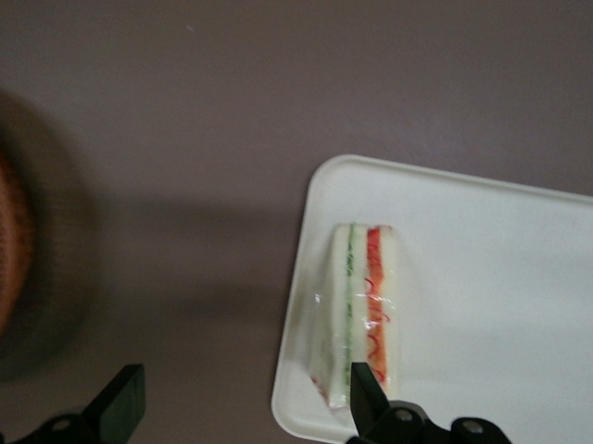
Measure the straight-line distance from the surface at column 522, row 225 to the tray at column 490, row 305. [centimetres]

I get 7.6 centimetres.

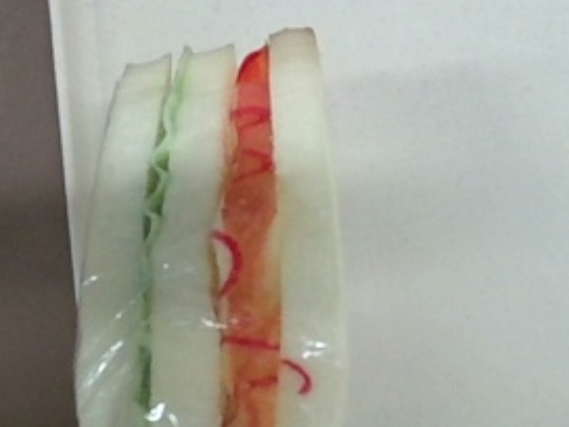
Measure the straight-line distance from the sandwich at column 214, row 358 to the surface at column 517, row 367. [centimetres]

I get 15.4 centimetres.

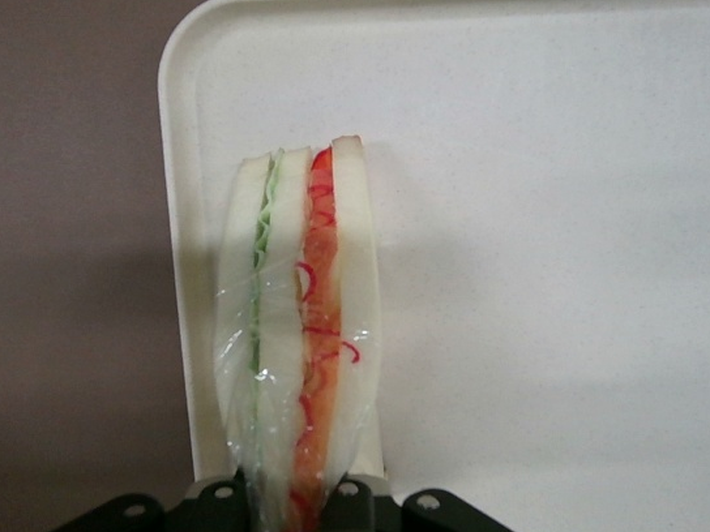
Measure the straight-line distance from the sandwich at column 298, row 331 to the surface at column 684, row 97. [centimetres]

I get 17.5 centimetres.

